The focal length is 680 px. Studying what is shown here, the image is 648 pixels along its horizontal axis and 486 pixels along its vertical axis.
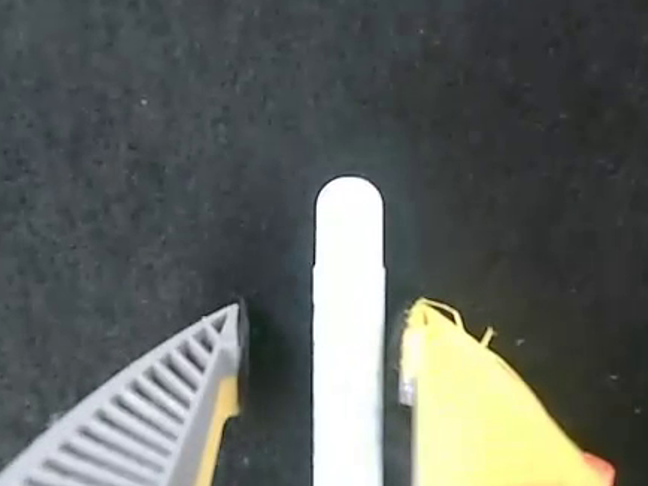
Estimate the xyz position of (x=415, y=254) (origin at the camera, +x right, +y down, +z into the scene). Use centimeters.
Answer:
(1.7, 0.2, 12.8)

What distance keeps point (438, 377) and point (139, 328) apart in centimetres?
5.8

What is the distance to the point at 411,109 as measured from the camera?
121 mm

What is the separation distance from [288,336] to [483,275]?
0.125 feet

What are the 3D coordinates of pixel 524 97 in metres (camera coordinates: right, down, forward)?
(0.035, -0.026, 0.121)

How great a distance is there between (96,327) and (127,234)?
19mm

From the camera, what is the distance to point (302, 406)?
0.133 metres

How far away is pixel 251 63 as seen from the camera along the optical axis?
0.119 meters

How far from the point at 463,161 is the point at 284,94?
3.5cm

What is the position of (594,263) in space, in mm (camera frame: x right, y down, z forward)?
(50, 4, 130)

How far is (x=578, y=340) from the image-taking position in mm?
133

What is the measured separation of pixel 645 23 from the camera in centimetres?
12.0

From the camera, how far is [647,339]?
0.134 m

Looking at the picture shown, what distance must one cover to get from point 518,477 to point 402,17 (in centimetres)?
7.5

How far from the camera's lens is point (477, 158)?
12.3 cm

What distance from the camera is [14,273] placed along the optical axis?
0.125 m

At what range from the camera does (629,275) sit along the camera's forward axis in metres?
0.131

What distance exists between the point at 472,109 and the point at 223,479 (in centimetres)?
8.4
